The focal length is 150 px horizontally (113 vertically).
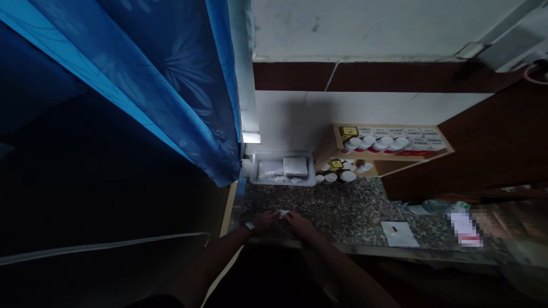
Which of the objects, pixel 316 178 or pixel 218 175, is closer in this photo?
pixel 316 178

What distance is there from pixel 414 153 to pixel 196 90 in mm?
607

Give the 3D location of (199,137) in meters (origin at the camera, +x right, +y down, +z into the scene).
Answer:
(-0.236, -0.068, 0.471)

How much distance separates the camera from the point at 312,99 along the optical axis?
1.317ft

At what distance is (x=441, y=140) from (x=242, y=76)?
1.936ft

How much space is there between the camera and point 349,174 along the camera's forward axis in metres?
0.61

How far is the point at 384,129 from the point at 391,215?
0.45 m

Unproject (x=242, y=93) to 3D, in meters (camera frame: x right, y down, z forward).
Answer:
(-0.095, -0.242, 0.465)

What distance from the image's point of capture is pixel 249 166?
0.68 m

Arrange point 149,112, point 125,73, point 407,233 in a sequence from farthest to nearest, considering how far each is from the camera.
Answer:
1. point 407,233
2. point 149,112
3. point 125,73

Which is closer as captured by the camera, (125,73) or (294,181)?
(125,73)

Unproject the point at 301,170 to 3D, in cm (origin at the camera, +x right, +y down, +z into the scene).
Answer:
(11.7, 9.9, 66.5)

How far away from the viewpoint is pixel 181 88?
23.1 centimetres

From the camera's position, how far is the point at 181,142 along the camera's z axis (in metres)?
0.43

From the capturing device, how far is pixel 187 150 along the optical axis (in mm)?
473

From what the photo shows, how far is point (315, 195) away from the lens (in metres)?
0.64

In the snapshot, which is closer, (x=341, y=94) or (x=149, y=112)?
(x=149, y=112)

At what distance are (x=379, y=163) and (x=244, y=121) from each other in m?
0.64

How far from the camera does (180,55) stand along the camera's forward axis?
0.18 m

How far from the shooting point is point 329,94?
1.271 ft

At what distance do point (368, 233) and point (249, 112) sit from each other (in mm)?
727

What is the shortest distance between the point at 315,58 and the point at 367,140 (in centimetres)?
30.2

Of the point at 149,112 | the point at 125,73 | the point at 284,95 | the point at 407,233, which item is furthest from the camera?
the point at 407,233
